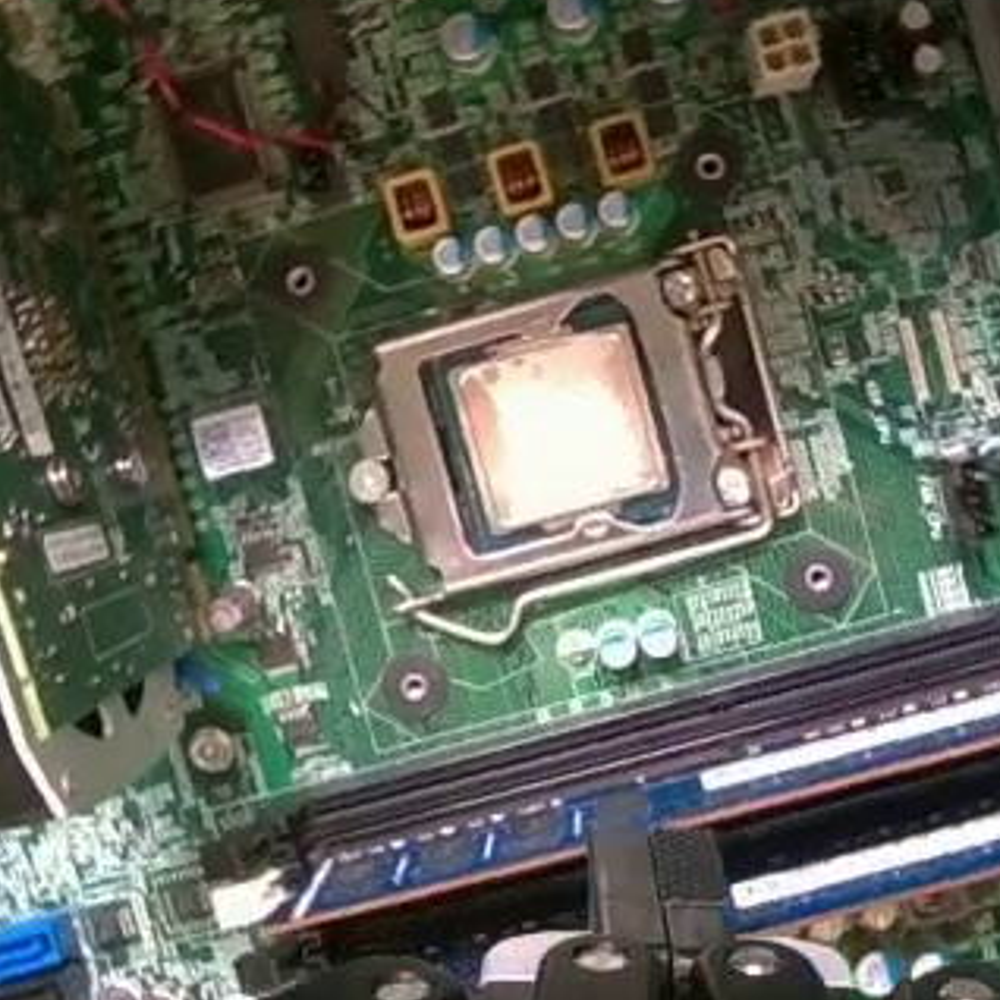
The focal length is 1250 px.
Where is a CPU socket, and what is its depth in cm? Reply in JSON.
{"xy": [570, 441], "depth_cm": 21.7}
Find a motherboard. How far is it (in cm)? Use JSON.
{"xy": [369, 259], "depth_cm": 22.1}
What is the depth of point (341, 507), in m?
0.224
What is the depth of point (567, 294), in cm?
21.7
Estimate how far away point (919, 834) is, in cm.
20.3
